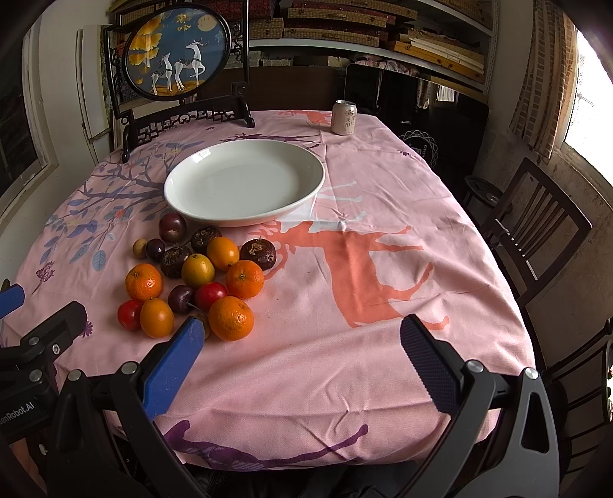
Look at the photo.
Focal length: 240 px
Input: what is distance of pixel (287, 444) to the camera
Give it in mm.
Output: 135 mm
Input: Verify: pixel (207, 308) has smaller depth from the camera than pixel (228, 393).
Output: no
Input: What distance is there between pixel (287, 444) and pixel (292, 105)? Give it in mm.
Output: 1377 mm
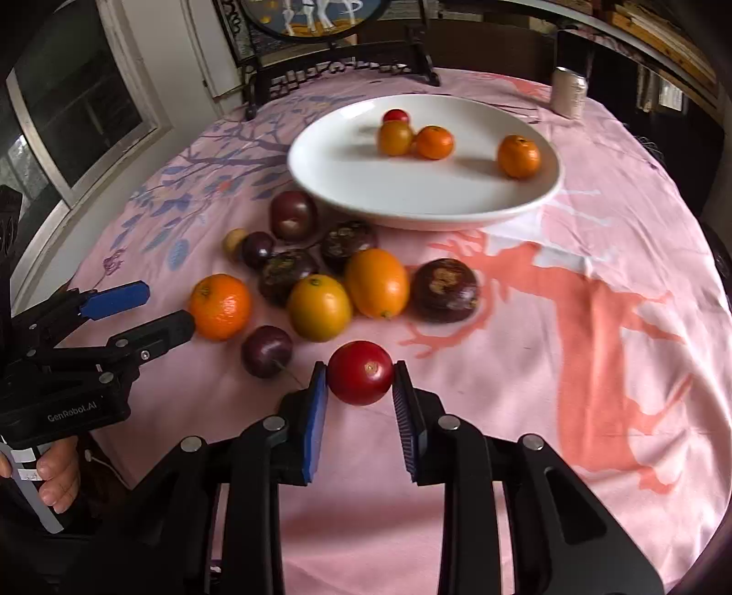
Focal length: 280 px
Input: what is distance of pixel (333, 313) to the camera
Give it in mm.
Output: 144 mm
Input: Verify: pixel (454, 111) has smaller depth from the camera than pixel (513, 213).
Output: no
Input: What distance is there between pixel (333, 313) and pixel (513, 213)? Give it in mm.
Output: 123 mm
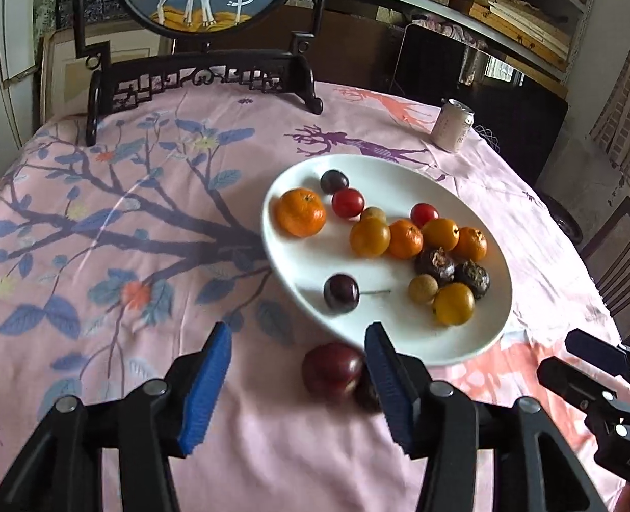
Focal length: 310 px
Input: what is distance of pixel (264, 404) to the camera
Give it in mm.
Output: 185 mm
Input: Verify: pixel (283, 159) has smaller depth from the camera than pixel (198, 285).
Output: no
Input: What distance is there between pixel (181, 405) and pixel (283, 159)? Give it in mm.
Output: 334 mm
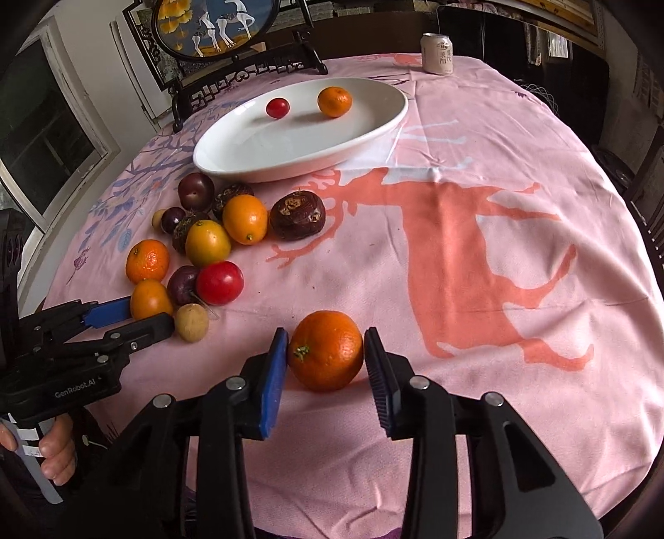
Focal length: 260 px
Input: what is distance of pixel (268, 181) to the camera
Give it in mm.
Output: 209 mm
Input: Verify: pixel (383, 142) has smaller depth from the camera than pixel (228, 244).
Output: no
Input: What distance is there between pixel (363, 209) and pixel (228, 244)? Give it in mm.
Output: 103 mm
